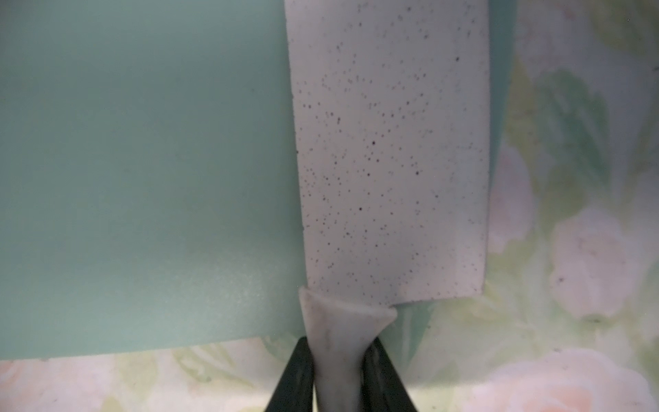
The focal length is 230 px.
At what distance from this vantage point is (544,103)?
0.277 feet

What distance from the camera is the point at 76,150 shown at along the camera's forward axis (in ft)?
0.282

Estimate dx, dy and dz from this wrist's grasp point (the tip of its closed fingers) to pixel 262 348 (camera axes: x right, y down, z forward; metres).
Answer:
(-0.034, 0.006, 0.006)

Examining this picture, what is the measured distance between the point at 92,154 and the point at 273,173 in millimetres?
68

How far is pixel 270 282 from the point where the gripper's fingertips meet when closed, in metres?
0.037

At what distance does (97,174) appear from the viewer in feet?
0.288

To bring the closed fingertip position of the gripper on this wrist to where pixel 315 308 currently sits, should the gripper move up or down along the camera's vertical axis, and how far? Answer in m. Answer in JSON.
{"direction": "up", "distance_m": 0.017}

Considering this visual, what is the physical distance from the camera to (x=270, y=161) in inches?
3.47

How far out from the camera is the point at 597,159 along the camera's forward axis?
87 mm

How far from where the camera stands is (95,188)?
89 millimetres

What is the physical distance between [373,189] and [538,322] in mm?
90

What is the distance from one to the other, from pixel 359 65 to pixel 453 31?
0.108 feet

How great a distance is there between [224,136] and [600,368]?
184 millimetres

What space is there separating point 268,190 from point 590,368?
0.158 meters

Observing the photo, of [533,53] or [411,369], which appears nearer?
[533,53]

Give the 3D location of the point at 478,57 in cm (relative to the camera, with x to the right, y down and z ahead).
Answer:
(5.1, -4.9, 7.9)

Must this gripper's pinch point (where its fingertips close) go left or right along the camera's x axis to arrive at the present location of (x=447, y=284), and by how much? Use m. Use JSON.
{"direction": "right", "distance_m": 0.040}

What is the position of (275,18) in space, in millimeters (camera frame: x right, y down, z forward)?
(-19, -62, 80)

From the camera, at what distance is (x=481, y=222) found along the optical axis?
8.7 centimetres

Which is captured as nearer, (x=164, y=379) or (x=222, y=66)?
(x=222, y=66)

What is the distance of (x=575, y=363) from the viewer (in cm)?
10.1

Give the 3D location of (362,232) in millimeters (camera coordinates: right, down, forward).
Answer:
(13, 8, 88)

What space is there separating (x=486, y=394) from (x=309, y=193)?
4.58 inches

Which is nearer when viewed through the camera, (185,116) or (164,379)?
(185,116)

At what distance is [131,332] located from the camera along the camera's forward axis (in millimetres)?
100
